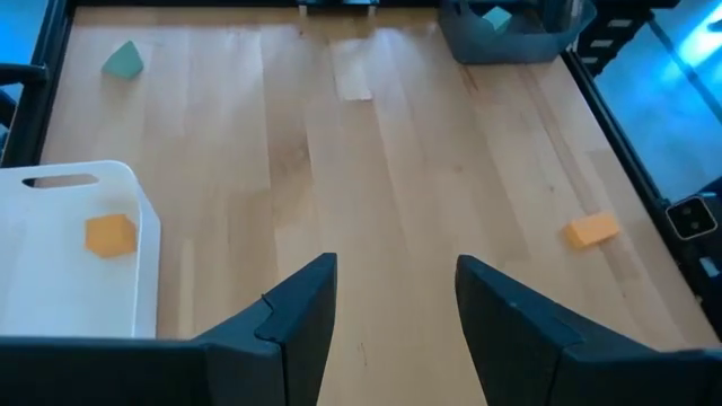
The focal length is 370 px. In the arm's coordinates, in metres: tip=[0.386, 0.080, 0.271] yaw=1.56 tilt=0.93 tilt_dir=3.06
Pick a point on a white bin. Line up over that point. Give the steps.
White bin: pixel (73, 293)
Going straight down, the gripper lands at: (349, 389)
Gap right in the picture ≈ -0.266 m
Gap up in the picture ≈ 0.076 m
Picture right, in the arm's axes = (cos(yaw), sin(yaw)) = (cos(1.56), sin(1.56)) = (0.011, 1.000)
Picture up, in the arm's axes = (-sin(yaw), cos(yaw)) = (-1.000, 0.011)
Move = gap right × picture right + gap up × picture up = -0.266 × (0.011, 1.000) + 0.076 × (-1.000, 0.011) = (-0.079, -0.265) m
Goal = tip + move = (0.386, 0.080) + (-0.079, -0.265) = (0.307, -0.185) m
Distance to move = √((-0.079)² + (-0.265)²) = 0.277 m
Lined up already (within 0.02 m)? 0.277 ≥ 0.02, so no
